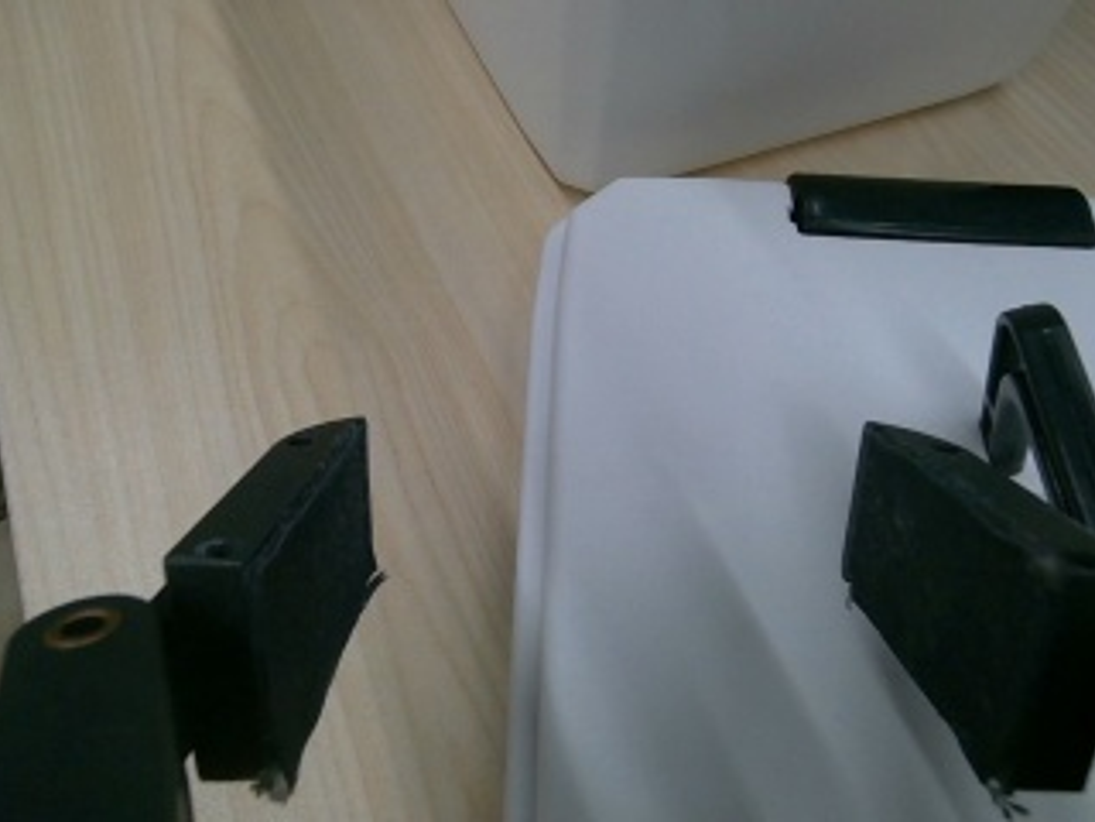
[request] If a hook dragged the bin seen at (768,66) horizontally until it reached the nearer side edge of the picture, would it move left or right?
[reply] Right
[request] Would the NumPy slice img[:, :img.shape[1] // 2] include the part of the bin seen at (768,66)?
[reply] No
